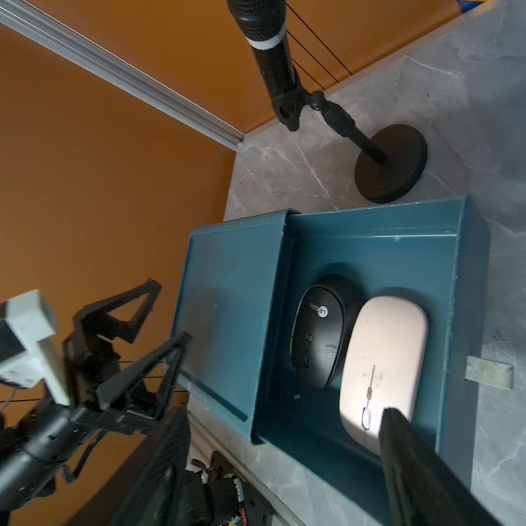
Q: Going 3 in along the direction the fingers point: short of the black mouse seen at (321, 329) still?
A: yes
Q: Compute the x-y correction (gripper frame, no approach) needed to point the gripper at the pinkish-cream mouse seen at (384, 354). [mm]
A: Move 74 mm right and 73 mm down.
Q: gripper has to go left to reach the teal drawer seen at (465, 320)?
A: no
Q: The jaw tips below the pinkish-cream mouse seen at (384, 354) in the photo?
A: Yes.
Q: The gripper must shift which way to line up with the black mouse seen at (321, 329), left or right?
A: Right, that's it.
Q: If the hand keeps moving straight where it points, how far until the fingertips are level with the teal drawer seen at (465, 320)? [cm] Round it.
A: Approx. 8 cm.
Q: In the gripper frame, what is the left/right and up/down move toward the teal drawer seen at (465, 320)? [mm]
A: To line the gripper up with the teal drawer seen at (465, 320) in its own frame, it should move 106 mm right and 22 mm down.
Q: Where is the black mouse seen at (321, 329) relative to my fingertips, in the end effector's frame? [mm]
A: It's 31 mm right, 83 mm down and 146 mm forward.
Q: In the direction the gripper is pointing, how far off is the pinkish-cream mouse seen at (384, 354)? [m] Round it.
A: 0.11 m in the pointing direction.
